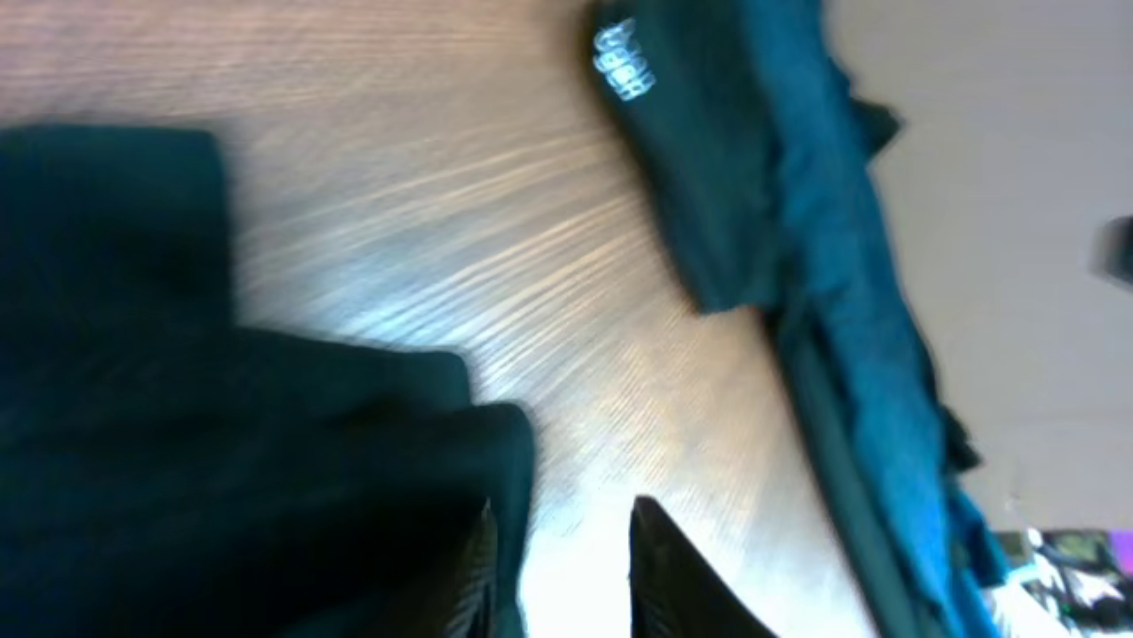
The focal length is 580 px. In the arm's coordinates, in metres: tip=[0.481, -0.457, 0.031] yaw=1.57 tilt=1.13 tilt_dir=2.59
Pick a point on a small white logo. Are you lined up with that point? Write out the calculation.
Small white logo: at (620, 61)
Going straight down, the gripper lands at: (430, 532)
Offset right in the image ≈ 0.052 m
Offset up in the image ≈ 0.167 m
Image right, in the arm's axes = (cos(yaw), sin(yaw)) = (cos(1.57), sin(1.57)) = (0.001, 1.000)
Image up, in the arm's axes = (-sin(yaw), cos(yaw)) = (-1.000, 0.001)
Move = offset right · image right + offset up · image up = 0.052 · (0.001, 1.000) + 0.167 · (-1.000, 0.001) = (-0.167, 0.052) m
New position = tip + move = (0.481, -0.457) + (-0.167, 0.052) = (0.314, -0.405) m
Distance to move = √((-0.167)² + 0.052²) = 0.175 m
Lined up (within 0.02 m)? 0.175 ≥ 0.02, so no
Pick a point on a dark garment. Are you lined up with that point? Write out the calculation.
Dark garment: at (254, 472)
Going straight down, the gripper lands at: (430, 532)
Offset right in the image ≈ -0.036 m
Offset up in the image ≈ 0.007 m
Image right, in the arm's axes = (cos(yaw), sin(yaw)) = (cos(1.57), sin(1.57)) = (0.001, 1.000)
Image up, in the arm's axes = (-sin(yaw), cos(yaw)) = (-1.000, 0.001)
Move = offset right · image right + offset up · image up = -0.036 · (0.001, 1.000) + 0.007 · (-1.000, 0.001) = (-0.007, -0.036) m
New position = tip + move = (0.481, -0.457) + (-0.007, -0.036) = (0.474, -0.493) m
Distance to move = √((-0.007)² + (-0.036)²) = 0.037 m
Lined up (within 0.02 m)? 0.037 ≥ 0.02, so no
